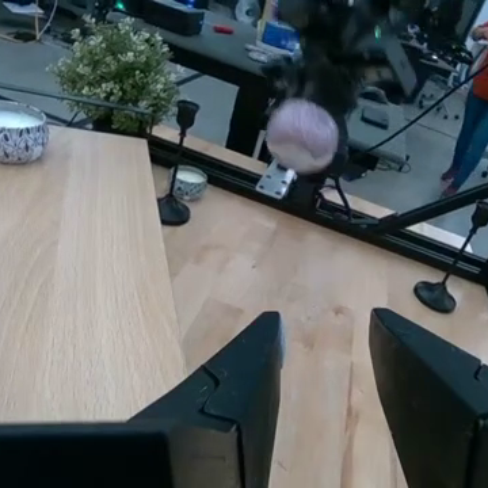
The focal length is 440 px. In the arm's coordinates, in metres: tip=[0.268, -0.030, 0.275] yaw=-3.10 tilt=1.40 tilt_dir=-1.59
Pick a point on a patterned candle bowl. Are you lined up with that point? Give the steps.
Patterned candle bowl: at (7, 132)
Going straight down, the gripper lands: below the image
Offset right in the image ≈ -0.213 m
Offset up in the image ≈ 0.271 m
Image right, in the arm's axes = (cos(yaw), sin(yaw)) = (cos(-3.10), sin(-3.10)) = (-0.999, -0.042)
Image up, in the arm's axes = (-sin(yaw), cos(yaw)) = (0.042, -0.999)
Move = offset right * image right + offset up * image up = -0.213 * (-0.999, -0.042) + 0.271 * (0.042, -0.999) = (0.224, -0.262) m
New position = tip + move = (0.268, -0.030) + (0.224, -0.262) = (0.492, -0.292) m
Distance to move = sqrt(0.224^2 + (-0.262)^2) = 0.345 m
Lined up (within 0.02 m)? 0.345 >= 0.02, so no
